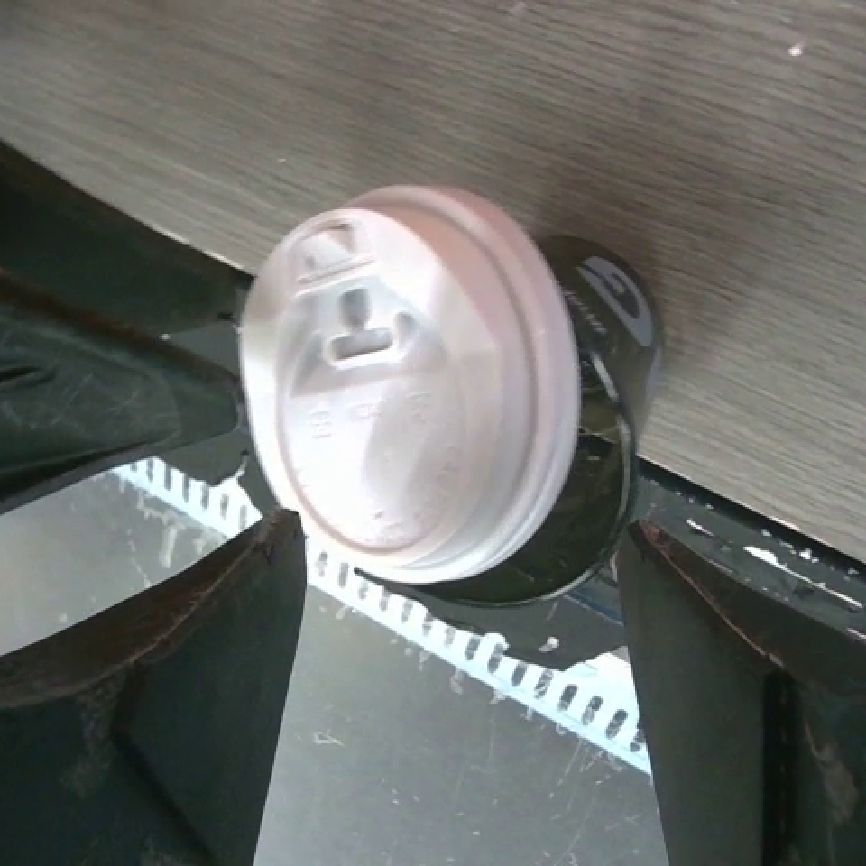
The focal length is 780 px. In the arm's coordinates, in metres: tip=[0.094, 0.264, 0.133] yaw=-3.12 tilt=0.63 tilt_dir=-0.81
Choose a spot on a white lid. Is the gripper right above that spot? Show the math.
White lid: at (408, 343)
Going straight down, the gripper lands at: (477, 518)
Error right in the image ~ -0.021 m
Error up in the image ~ 0.030 m
Image right, in the arm's axes = (cos(yaw), sin(yaw)) = (cos(-3.12), sin(-3.12)) = (-1.000, -0.022)
Image up, in the arm's axes = (-sin(yaw), cos(yaw)) = (0.022, -1.000)
Move = error right * image right + error up * image up = -0.021 * (-1.000, -0.022) + 0.030 * (0.022, -1.000) = (0.022, -0.030) m
Target = tip + move = (0.094, 0.264) + (0.022, -0.030) = (0.116, 0.234) m
Length of the move = sqrt(0.022**2 + (-0.030)**2) = 0.037 m
Lined up (within 0.02 m)? 0.037 >= 0.02, so no
